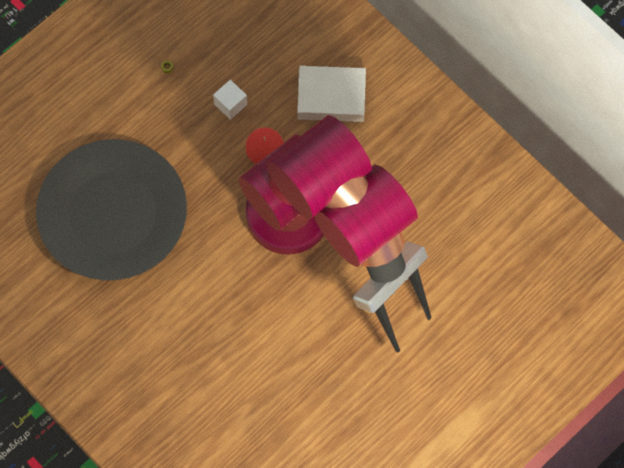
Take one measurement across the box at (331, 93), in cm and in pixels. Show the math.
Actual size ≈ 11.6 cm
Endpoints: (298, 92), (364, 94)
Size in the image = sqrt((364 - 298)^2 + (94 - 92)^2) = 66 px
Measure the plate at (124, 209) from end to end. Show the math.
Actual size ≈ 25.8 cm
Endpoints: (36, 209), (186, 209)
Size in the image = 186 - 36 = 150 px
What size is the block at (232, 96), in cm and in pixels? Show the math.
Actual size ≈ 5.0 cm
Endpoints: (219, 109), (241, 89)
Size in the image = sqrt((241 - 219)^2 + (109 - 89)^2) = 30 px
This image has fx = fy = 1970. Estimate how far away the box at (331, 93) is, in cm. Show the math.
Depth = focal length * actual size / size in the image = 1970 * 11.6 / 66 = 346.2 cm
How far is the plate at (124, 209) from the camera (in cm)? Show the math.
Depth = focal length * actual size / size in the image = 1970 * 25.8 / 150 = 338.8 cm
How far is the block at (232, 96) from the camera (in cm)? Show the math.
Depth = focal length * actual size / size in the image = 1970 * 5.0 / 30 = 328.3 cm
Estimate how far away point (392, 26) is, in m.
3.521
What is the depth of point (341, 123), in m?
2.989
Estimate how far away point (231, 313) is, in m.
3.338
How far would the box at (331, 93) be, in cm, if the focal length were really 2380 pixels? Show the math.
Depth = focal length * actual size / size in the image = 2380 * 11.6 / 66 = 418.3 cm
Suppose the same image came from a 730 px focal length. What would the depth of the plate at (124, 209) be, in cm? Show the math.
Depth = focal length * actual size / size in the image = 730 * 25.8 / 150 = 125.6 cm
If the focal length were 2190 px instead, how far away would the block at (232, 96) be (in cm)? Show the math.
Depth = focal length * actual size / size in the image = 2190 * 5.0 / 30 = 365.0 cm
